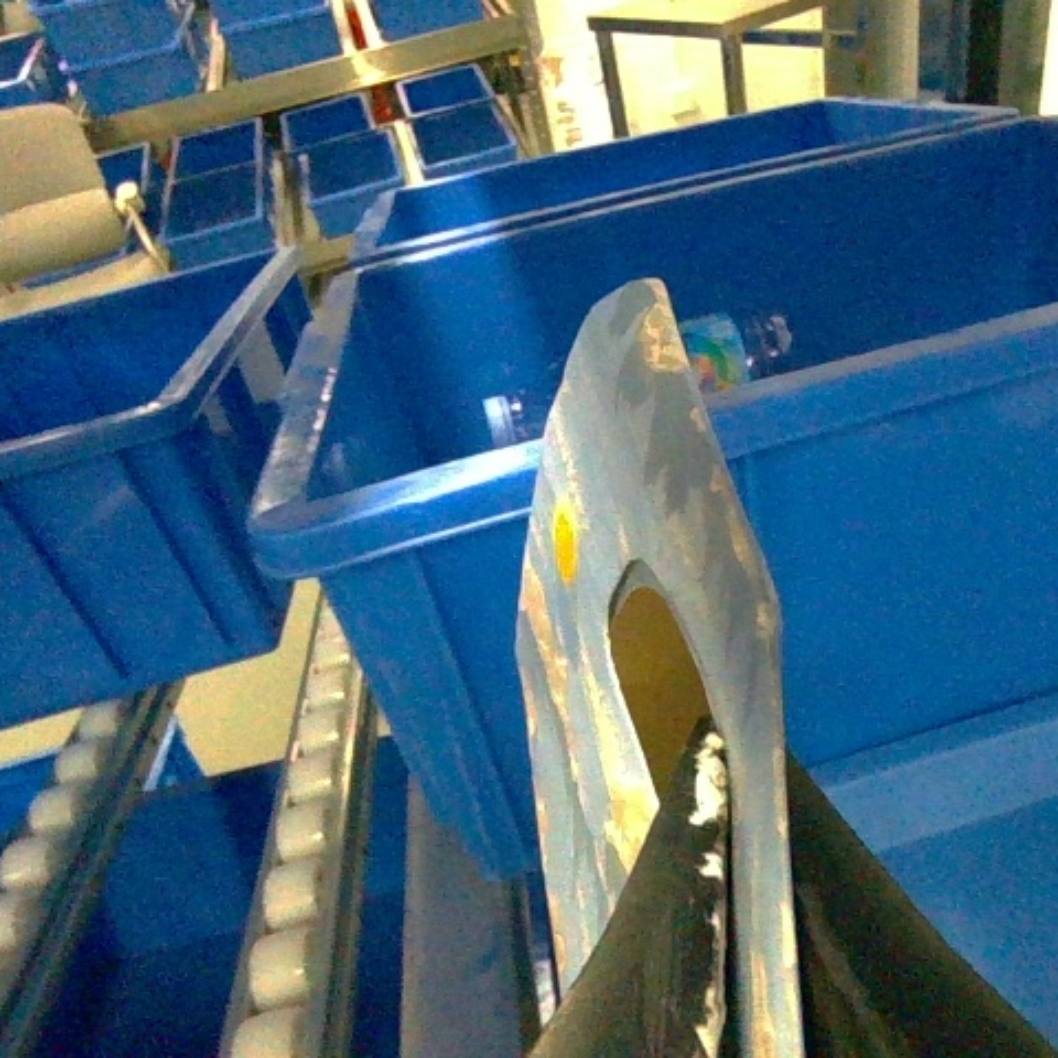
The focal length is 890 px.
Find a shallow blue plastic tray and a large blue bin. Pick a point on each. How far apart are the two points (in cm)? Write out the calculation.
Shallow blue plastic tray: pixel (589, 177), depth ≈ 83.6 cm
Large blue bin: pixel (100, 430), depth ≈ 45.5 cm
Gap across the image ≈ 36.8 cm
Depth gap = 83.6 - 45.5 = 38.1 cm
Distance = sqrt(gap across the image^2 + depth gap^2) = sqrt(36.8^2 + 38.1^2) = 53.0 cm
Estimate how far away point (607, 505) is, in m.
0.117
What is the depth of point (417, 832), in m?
0.370
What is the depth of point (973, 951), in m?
0.299
